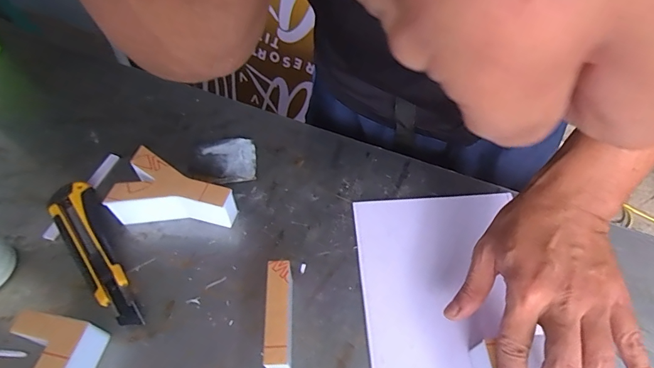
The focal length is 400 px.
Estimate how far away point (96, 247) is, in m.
0.366
